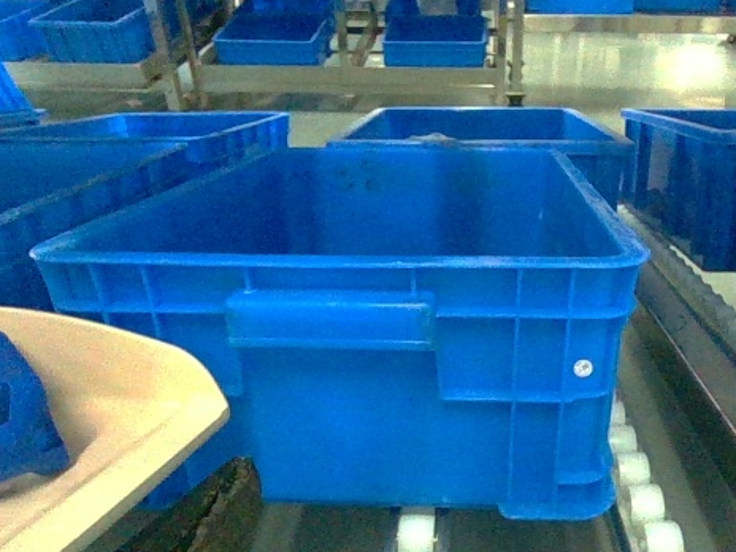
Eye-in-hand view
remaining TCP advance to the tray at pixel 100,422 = 177 millimeters
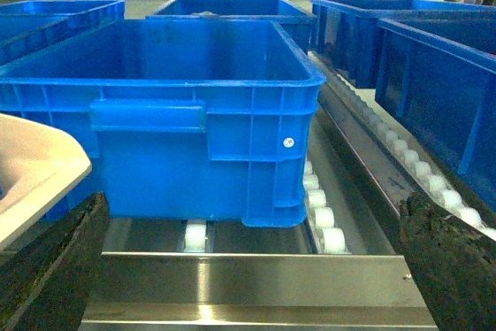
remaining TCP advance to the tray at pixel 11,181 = 173 millimeters
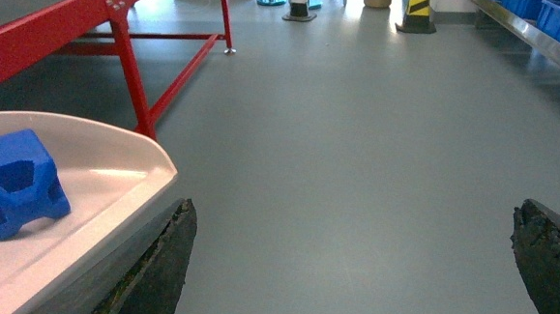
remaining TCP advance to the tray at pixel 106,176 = 163 millimeters
